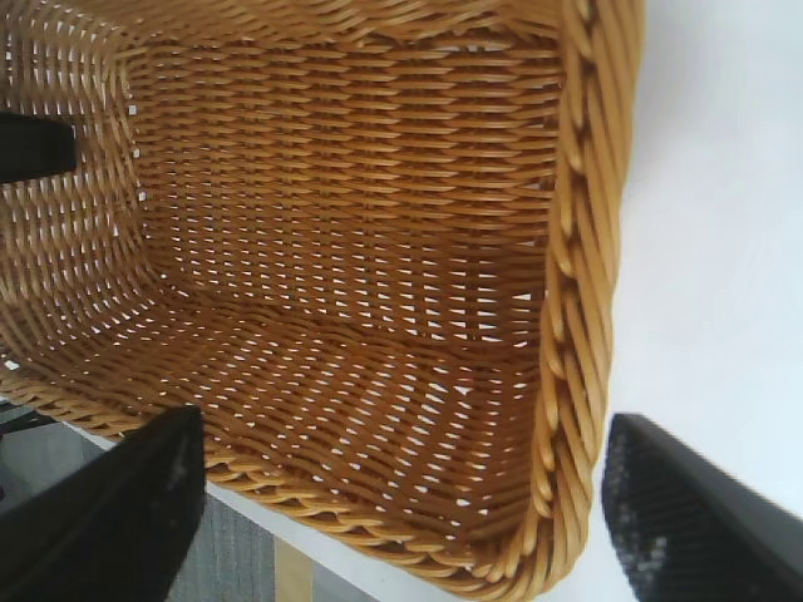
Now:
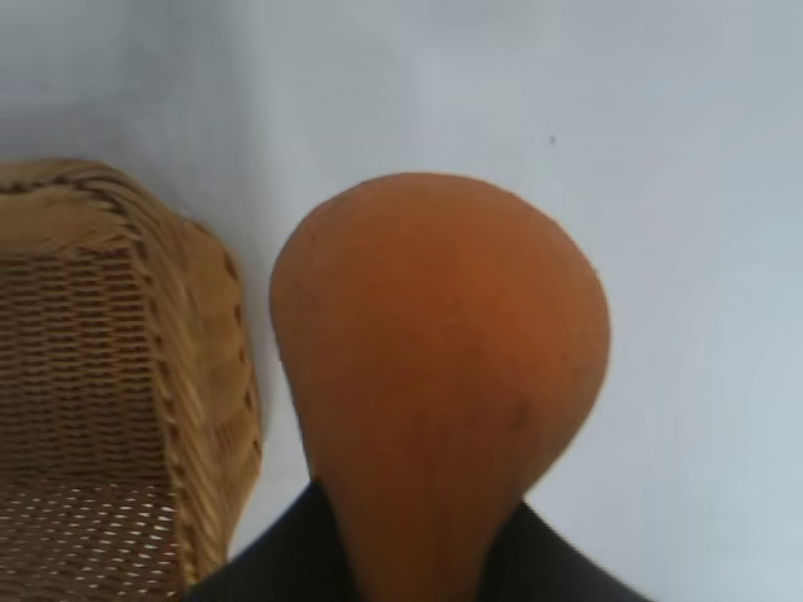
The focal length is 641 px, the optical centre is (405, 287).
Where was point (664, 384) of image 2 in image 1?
out of view
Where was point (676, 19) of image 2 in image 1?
out of view
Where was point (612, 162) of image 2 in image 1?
out of view
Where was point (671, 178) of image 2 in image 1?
out of view
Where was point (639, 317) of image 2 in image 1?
out of view
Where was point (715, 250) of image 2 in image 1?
out of view
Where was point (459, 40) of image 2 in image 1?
out of view
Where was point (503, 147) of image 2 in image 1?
out of view
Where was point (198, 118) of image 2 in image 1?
out of view
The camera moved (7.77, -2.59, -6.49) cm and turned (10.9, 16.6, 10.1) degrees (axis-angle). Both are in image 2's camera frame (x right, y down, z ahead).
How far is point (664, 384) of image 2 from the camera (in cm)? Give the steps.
In image 1: out of view, so can't triangulate
Estimated depth ≈ 27.4 cm
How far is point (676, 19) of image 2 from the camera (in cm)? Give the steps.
In image 1: out of view, so can't triangulate
Estimated depth ≈ 25.3 cm
